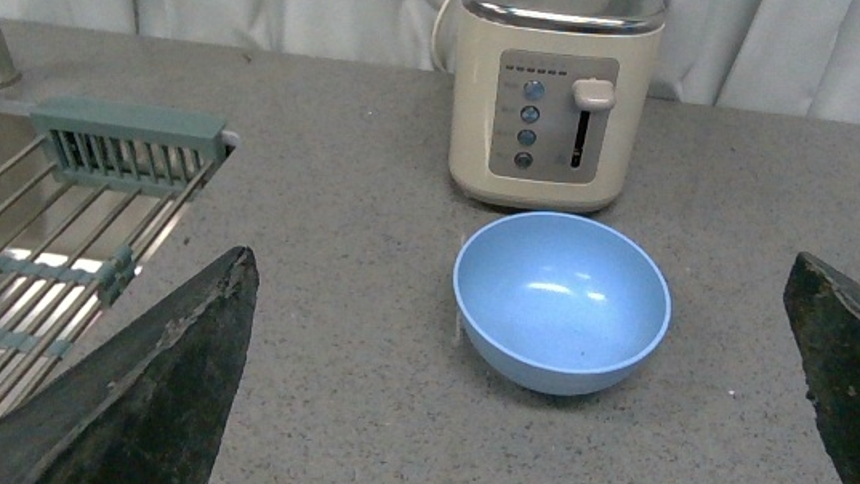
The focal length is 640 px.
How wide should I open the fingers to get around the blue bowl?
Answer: 13.5 centimeters
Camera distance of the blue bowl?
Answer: 45.7 centimeters
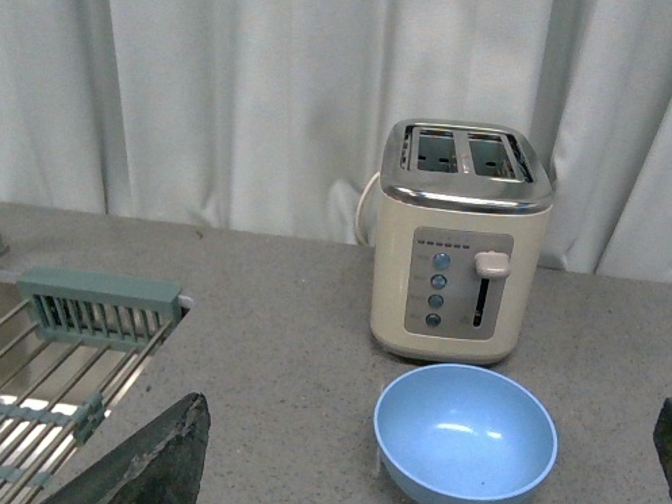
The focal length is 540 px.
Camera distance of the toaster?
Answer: 45.2 centimeters
